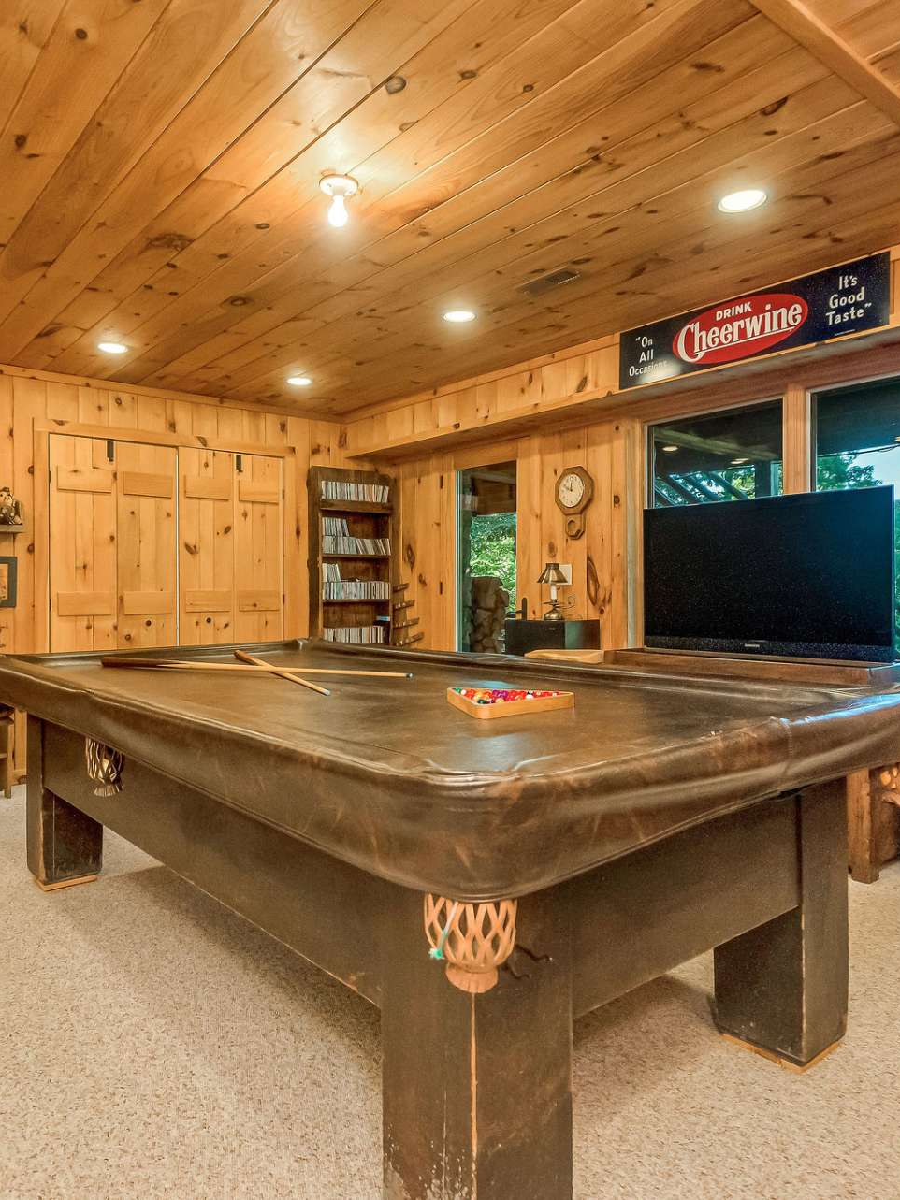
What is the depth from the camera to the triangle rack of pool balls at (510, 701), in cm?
171.7
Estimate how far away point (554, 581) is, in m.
4.438
